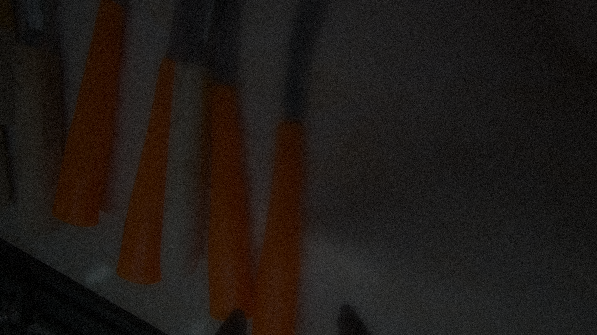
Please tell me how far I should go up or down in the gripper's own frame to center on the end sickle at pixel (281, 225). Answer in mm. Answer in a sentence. In the wrist view, the vertical jog that puts the tool tip in line with the end sickle at pixel (281, 225) is 8 mm up.
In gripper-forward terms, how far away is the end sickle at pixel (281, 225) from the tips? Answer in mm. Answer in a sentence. In the pointing direction, the distance still to close between the jaws and the end sickle at pixel (281, 225) is 57 mm.
